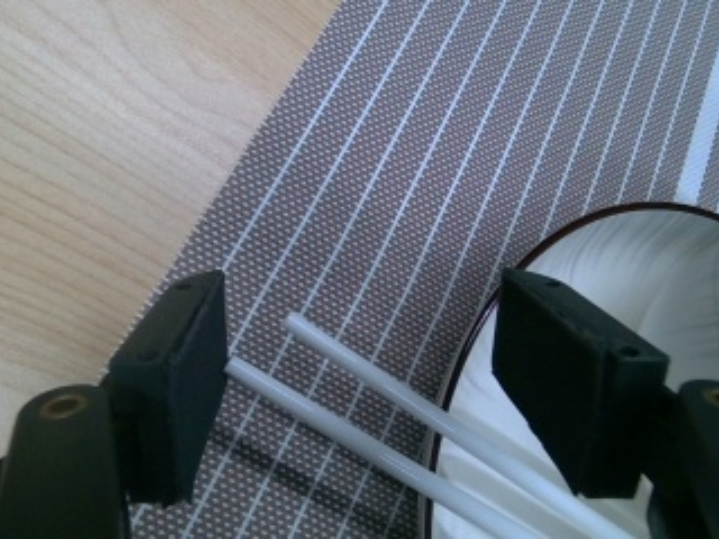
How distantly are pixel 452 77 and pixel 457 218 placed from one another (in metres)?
0.052

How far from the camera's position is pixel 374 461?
13.9 centimetres

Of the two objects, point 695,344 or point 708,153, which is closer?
point 695,344

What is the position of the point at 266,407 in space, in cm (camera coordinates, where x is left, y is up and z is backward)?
(2.6, -3.8, -13.2)

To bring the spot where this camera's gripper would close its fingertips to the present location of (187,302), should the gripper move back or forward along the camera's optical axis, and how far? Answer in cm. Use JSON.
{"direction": "back", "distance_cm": 3.2}

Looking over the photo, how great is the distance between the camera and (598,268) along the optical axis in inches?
6.54

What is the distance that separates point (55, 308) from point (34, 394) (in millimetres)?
21

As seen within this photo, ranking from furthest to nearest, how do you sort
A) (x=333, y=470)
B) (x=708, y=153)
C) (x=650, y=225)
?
(x=708, y=153)
(x=650, y=225)
(x=333, y=470)

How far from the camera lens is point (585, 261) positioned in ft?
0.531

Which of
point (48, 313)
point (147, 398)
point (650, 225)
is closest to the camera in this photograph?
point (147, 398)

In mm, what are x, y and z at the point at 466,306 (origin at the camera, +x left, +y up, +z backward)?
(-34, -12, -162)

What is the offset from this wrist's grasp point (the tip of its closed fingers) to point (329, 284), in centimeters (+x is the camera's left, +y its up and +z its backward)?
(0.9, 0.2, -3.2)

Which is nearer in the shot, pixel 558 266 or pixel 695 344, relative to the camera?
pixel 695 344

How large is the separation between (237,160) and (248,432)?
0.077 meters

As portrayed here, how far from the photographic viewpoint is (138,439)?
6.4cm

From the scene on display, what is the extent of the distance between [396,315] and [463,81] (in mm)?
89

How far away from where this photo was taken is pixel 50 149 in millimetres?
121

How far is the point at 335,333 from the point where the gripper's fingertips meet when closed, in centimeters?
3.3

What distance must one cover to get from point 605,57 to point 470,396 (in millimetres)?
155

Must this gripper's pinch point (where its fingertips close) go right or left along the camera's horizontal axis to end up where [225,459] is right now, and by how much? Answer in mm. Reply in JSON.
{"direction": "left", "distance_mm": 35}

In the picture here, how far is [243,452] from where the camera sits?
0.128m

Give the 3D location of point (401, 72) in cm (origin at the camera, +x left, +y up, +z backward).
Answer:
(-1.4, 6.7, -16.7)

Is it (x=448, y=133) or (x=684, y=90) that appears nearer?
(x=448, y=133)

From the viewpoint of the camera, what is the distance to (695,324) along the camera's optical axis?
132mm

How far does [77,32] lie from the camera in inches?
5.05

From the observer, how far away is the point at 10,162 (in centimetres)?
11.7

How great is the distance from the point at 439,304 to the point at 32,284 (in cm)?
11.5
